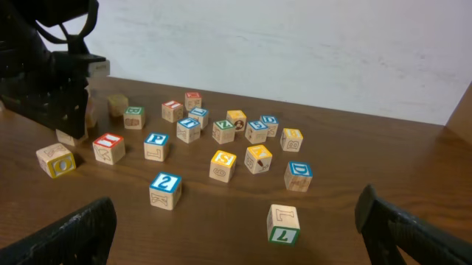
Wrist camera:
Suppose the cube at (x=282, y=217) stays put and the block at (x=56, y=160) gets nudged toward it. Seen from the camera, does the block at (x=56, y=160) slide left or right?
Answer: right
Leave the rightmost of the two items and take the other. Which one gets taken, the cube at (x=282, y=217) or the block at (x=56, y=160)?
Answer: the block
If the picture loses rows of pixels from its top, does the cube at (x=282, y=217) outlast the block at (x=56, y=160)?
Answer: yes
